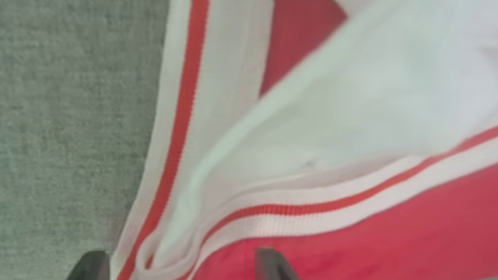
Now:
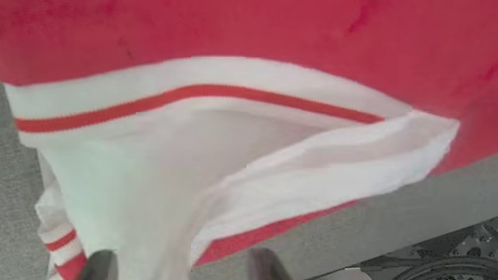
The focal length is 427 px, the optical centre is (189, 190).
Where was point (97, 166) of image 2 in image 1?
[229, 173]
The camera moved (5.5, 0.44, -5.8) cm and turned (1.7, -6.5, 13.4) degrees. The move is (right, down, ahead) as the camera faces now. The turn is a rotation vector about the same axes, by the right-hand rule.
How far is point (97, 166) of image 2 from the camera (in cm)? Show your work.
In image 1: (229, 173)
Lens distortion: small
Corrected for the turn = (229, 173) rotated by (-1.7, 6.5, -13.4) degrees = (274, 171)
Disparity in x = 274 - 97 = 177 px
Pixels from centre = 274 - 189 = 85 px
Depth = (focal length * move right - pixels from centre * move ahead) / disparity = (427 * 5.5 - 85 * (-5.8)) / 177 = (2348.5 - (-493)) / 177 = 2841.5 / 177 = 16.1 cm
